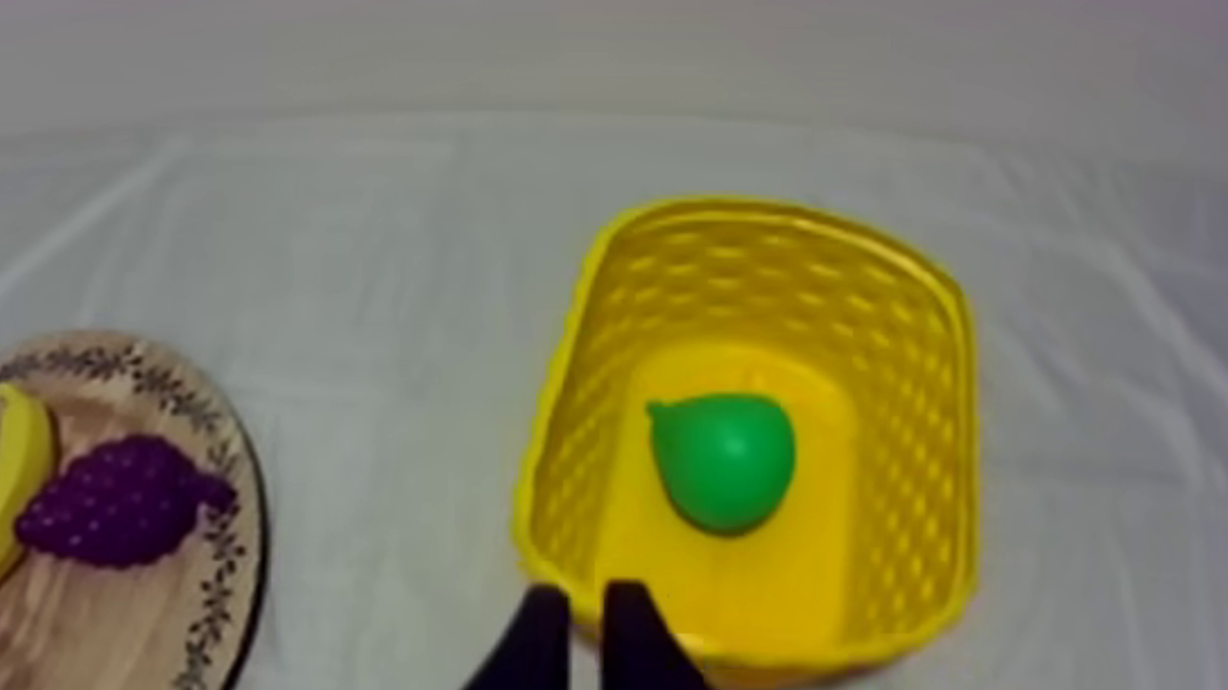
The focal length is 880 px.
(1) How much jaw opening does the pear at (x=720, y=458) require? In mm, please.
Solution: About 63 mm
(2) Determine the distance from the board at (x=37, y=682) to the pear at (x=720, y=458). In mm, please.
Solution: About 370 mm
